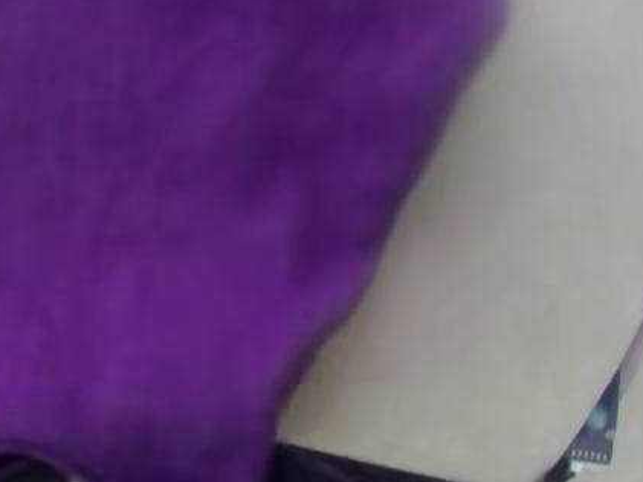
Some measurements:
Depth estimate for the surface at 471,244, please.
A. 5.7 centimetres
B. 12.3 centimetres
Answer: B. 12.3 centimetres
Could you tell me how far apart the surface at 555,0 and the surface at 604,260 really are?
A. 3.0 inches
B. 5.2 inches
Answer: A. 3.0 inches
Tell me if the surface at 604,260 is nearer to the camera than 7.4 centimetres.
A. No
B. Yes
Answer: A. No
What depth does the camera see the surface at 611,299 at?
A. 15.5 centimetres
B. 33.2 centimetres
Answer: A. 15.5 centimetres
